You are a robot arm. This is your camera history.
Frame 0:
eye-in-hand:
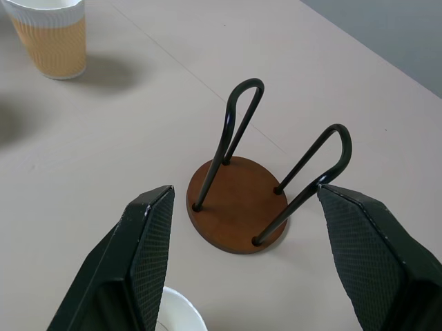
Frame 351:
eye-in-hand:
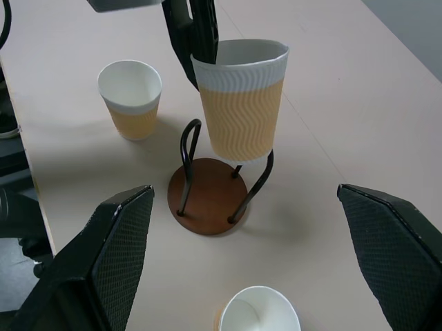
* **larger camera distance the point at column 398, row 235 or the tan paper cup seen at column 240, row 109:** The tan paper cup seen at column 240, row 109
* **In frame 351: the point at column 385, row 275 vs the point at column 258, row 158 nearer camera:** The point at column 385, row 275
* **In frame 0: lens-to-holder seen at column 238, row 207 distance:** 26.9 cm
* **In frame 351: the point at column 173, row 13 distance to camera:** 18.5 cm
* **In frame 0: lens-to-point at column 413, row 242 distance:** 6.5 cm
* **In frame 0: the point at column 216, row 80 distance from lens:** 37.7 cm
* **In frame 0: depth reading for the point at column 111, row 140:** 27.8 cm
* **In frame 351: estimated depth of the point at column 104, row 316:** 6.2 cm
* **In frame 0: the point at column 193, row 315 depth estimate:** 15.4 cm
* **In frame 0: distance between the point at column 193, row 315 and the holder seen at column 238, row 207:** 12.7 cm
